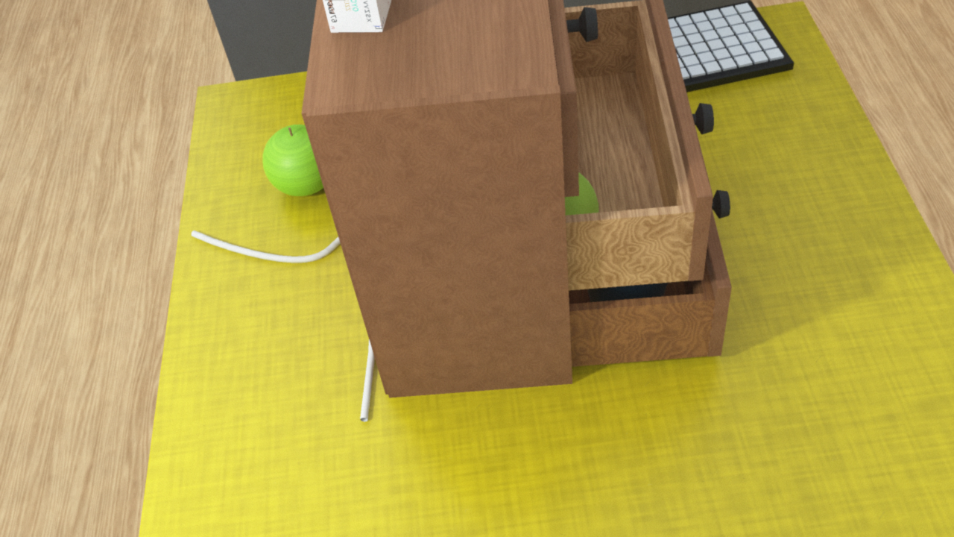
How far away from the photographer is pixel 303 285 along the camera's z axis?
1022mm

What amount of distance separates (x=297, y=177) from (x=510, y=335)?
1.109 ft

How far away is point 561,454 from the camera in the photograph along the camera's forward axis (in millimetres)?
866

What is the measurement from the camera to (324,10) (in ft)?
2.433

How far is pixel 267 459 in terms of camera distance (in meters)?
0.892

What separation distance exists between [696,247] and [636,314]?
3.75 inches

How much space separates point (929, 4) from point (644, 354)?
1918 millimetres

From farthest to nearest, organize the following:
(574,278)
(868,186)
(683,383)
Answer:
1. (868,186)
2. (683,383)
3. (574,278)

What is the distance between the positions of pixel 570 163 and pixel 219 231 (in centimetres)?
50.6

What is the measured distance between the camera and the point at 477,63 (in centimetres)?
68.3

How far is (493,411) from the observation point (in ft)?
2.957

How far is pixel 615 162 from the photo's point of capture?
3.021 feet

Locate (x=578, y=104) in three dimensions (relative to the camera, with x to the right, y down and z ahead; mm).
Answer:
(100, -162, 979)

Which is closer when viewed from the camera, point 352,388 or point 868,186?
point 352,388

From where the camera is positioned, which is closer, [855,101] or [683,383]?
[683,383]

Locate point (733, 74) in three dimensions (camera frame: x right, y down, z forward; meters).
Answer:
(0.297, -0.225, 1.152)

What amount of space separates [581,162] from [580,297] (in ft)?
0.434

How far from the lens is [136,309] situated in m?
2.018

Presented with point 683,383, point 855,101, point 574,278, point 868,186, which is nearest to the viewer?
point 574,278

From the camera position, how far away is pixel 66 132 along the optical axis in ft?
7.904

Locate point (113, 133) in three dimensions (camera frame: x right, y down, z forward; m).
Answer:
(-0.873, -0.323, 2.388)

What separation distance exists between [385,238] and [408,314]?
95mm

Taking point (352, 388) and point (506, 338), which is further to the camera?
point (352, 388)
